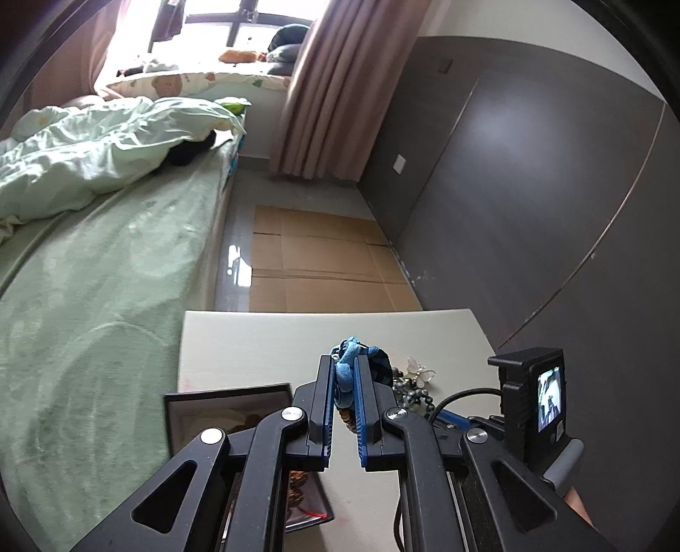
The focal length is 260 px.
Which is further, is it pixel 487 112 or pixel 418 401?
pixel 487 112

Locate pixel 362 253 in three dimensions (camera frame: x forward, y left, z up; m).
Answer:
(1.191, -0.093, 0.192)

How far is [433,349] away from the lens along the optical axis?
13.24 inches

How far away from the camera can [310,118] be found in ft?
3.838

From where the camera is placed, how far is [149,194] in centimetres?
37.6

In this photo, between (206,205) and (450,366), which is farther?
(206,205)

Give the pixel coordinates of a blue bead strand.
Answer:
[347, 352]

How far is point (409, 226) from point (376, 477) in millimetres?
1101

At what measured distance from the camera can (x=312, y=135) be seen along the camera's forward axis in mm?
1261

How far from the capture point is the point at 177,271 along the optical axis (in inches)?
11.87

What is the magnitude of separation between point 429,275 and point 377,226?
0.513 metres

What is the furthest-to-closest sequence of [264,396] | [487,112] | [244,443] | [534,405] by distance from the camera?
[487,112] > [264,396] > [534,405] > [244,443]

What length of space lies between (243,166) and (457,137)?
1219 mm

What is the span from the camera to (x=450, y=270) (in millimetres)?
909

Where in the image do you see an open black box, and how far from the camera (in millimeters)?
[227,406], 179 millimeters

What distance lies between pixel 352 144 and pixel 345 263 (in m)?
0.810

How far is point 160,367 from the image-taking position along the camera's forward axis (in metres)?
0.213

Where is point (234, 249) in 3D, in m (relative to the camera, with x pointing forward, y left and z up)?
(0.969, 0.427, 0.181)

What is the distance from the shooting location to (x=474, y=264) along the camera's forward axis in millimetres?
798
